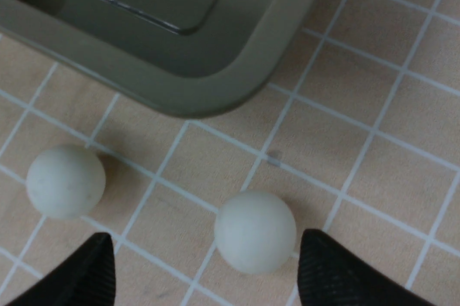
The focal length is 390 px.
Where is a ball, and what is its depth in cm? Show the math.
Location: (255, 229)
Edges: (255, 190), (255, 273)
Size in the image = 273 - 190 = 83 px
Actual size ≈ 3.9 cm
Depth = focal length · actual size / size in the image = 390 · 3.9 / 83 = 18.3 cm
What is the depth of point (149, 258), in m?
0.218
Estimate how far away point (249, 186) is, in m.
0.220
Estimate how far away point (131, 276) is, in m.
0.217
